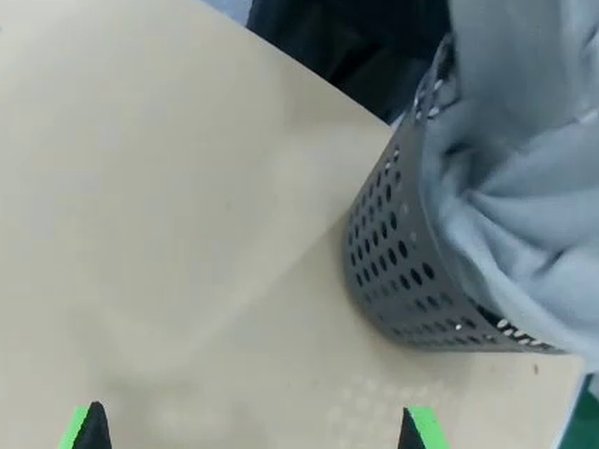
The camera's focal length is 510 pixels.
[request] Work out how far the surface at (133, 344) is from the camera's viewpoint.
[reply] 42.4 centimetres.
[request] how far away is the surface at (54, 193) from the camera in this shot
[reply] 45.0 centimetres.
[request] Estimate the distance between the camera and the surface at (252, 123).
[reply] 53.8 centimetres.
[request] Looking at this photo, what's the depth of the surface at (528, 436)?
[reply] 51.0 centimetres.
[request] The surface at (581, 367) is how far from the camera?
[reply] 56.4 centimetres.
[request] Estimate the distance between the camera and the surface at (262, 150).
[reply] 53.0 centimetres.
